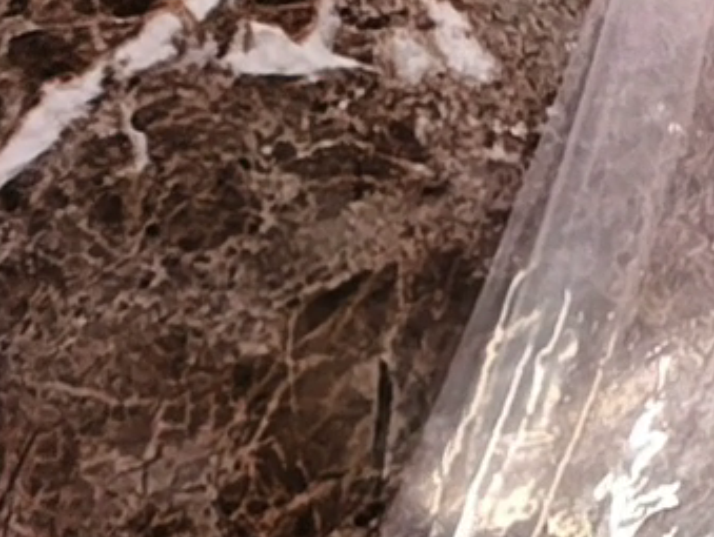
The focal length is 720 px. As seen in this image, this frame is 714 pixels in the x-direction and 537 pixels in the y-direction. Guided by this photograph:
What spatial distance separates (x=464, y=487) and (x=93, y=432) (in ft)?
0.195

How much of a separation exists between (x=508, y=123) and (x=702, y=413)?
0.214 feet

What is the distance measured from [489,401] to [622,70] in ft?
0.210

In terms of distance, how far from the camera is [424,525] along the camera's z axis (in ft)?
0.366

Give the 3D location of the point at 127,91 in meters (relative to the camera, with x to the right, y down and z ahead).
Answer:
(-0.035, -0.027, 0.104)

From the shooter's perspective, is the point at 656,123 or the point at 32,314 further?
the point at 656,123

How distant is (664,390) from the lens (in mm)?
122

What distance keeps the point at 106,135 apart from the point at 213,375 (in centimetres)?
4.0

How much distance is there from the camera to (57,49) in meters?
0.102

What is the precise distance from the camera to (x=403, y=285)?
4.42 inches

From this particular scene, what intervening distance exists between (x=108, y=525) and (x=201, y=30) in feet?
0.253

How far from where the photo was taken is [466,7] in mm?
116

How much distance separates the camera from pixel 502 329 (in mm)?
115

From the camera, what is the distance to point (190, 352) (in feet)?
0.345

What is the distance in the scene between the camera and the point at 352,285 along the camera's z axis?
111 mm

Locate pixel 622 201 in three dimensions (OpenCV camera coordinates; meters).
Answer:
(0.046, -0.012, 0.121)

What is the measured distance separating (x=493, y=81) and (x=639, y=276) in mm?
43

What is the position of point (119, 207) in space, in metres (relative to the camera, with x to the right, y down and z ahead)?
(-0.035, -0.009, 0.104)

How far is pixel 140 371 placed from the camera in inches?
4.07

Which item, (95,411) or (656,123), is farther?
(656,123)
